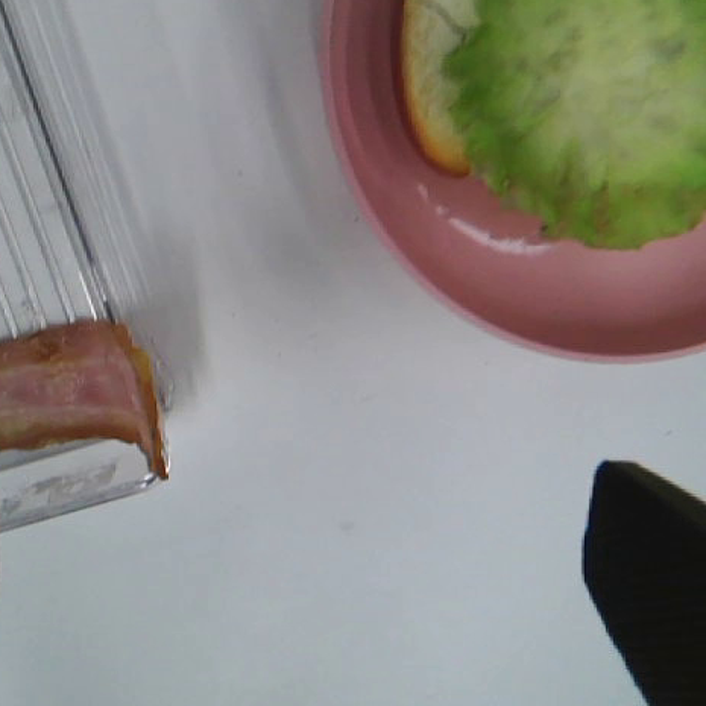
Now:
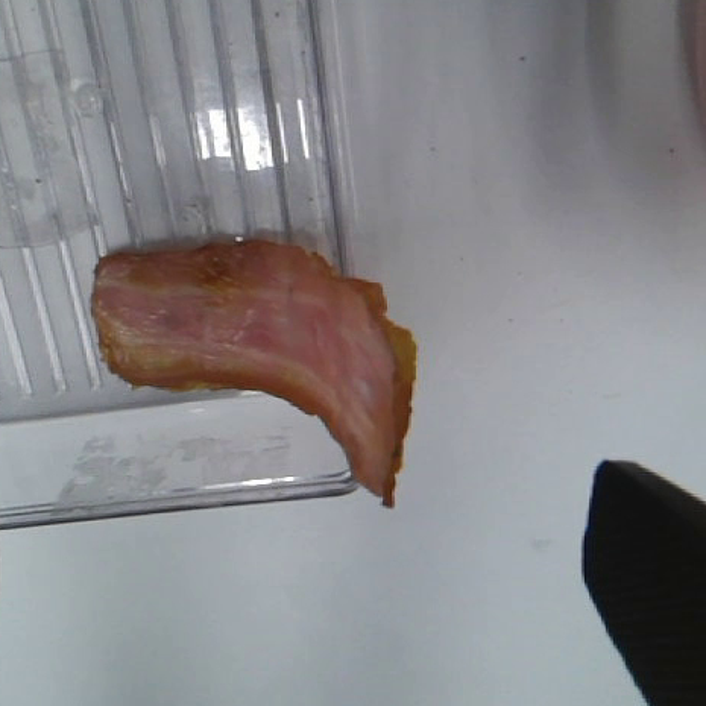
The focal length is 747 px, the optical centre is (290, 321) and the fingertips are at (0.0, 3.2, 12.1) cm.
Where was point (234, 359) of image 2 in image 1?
[73, 415]
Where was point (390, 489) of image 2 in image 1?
[161, 464]
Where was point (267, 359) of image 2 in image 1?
[98, 410]
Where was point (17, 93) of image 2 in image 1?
out of view
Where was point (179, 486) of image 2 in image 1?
[30, 509]
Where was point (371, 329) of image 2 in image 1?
[124, 354]
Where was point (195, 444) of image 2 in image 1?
[46, 482]
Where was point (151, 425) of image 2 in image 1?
[13, 478]
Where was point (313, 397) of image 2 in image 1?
[132, 430]
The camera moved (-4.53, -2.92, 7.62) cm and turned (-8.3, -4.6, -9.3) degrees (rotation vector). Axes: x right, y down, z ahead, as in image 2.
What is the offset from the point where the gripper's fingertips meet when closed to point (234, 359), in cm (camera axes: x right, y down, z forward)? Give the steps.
In image 1: (73, 415)
Lens distortion: small
Corrected for the turn = (73, 415) rotated by (8.3, 4.6, 9.3) degrees = (134, 275)
Disparity in x = 134 - 234 = -100 px
Pixels from centre = 134 - 290 = -156 px
Depth = (focal length * move right - pixels from centre * move ahead) / disparity = (747 * (-4.53) - (-156) * 7.62) / (-100) = (-3383.91 - (-1188.72)) / (-100) = -2195.19 / (-100) = 22.0 cm
Right of the camera = (x - centre x) * depth / focal length = (234 - 290) * 22.0 / 747 = -1.6 cm
Down from the camera = (y - centre y) * depth / focal length = (359 - 321) * 22.0 / 747 = 1.1 cm
Offset = (right, down, depth) - fingertips = (-1.6, 1.1, 22.0) - (0.0, 3.2, 12.1) = (-1.6, -2.1, 9.9) cm
Would the fingertips close on that exact spot? no
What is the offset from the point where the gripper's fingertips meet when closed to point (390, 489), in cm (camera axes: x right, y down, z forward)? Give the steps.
In image 1: (161, 464)
Lens distortion: small
Corrected for the turn = (161, 464) rotated by (8.3, 4.6, 9.3) degrees = (211, 336)
Disparity in x = 211 - 390 = -179 px
Pixels from centre = 211 - 290 = -79 px
Depth = (focal length * move right - pixels from centre * move ahead) / disparity = (747 * (-4.53) - (-79) * 7.62) / (-179) = (-3383.91 - (-601.98)) / (-179) = -2781.93 / (-179) = 15.5 cm
Right of the camera = (x - centre x) * depth / focal length = (390 - 290) * 15.5 / 747 = 2.1 cm
Down from the camera = (y - centre y) * depth / focal length = (489 - 321) * 15.5 / 747 = 3.5 cm
Offset = (right, down, depth) - fingertips = (2.1, 3.5, 15.5) - (0.0, 3.2, 12.1) = (2.1, 0.3, 3.4) cm
Would the fingertips close on that exact spot? no
